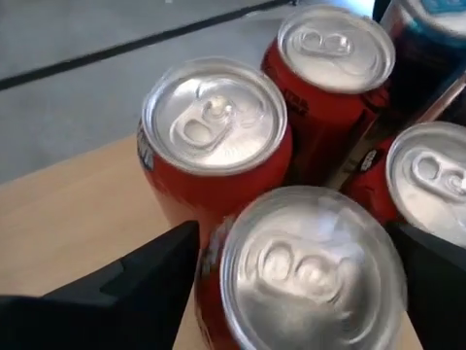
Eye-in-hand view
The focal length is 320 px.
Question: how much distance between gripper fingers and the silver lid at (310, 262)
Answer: 2.7 centimeters

